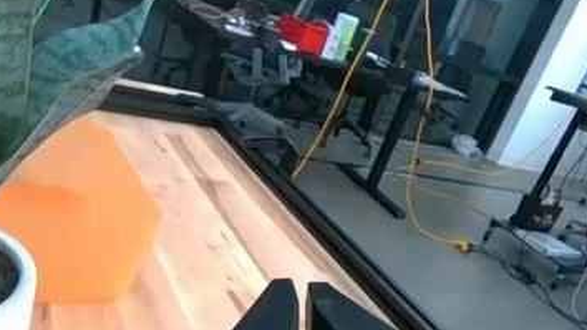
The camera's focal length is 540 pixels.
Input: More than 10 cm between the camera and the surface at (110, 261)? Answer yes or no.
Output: Yes
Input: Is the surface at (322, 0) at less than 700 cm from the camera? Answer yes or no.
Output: Yes
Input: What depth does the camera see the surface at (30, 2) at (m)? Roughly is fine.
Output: 0.15 m
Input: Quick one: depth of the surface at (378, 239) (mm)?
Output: 2764 mm
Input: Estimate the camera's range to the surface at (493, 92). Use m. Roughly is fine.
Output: 4.45 m
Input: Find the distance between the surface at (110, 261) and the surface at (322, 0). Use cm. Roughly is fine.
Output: 332 cm
